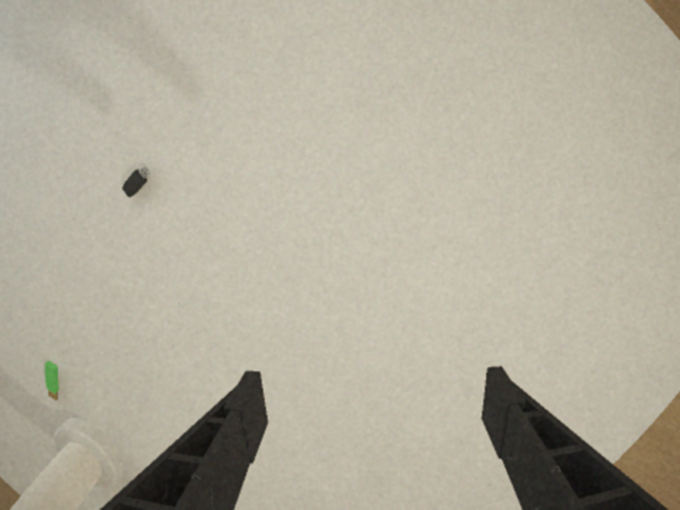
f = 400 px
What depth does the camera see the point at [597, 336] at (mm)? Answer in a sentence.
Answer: Along the camera's viewing axis, the point at [597, 336] is 287 mm out.
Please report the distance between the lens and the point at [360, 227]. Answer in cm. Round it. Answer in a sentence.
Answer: Along the camera's viewing axis, the point at [360, 227] is 28 cm out.
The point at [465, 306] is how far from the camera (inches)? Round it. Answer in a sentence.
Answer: The range from the camera to the point at [465, 306] is 11 in.
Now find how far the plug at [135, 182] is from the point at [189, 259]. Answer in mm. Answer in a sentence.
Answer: From the point at [189, 259] to the plug at [135, 182] it is 74 mm.
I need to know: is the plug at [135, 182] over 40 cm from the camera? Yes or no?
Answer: no
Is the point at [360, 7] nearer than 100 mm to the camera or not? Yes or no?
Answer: no
